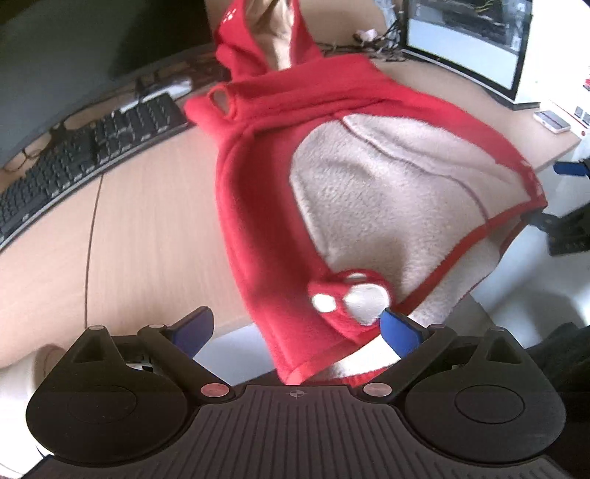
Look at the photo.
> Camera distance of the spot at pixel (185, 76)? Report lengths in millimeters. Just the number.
463
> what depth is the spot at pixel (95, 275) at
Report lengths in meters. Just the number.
0.214
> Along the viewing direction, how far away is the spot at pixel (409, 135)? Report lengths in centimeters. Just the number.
29.5
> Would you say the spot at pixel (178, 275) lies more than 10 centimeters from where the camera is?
yes
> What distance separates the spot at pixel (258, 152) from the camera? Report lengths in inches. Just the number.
11.0
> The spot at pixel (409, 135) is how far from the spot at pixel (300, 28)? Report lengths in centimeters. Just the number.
28.3
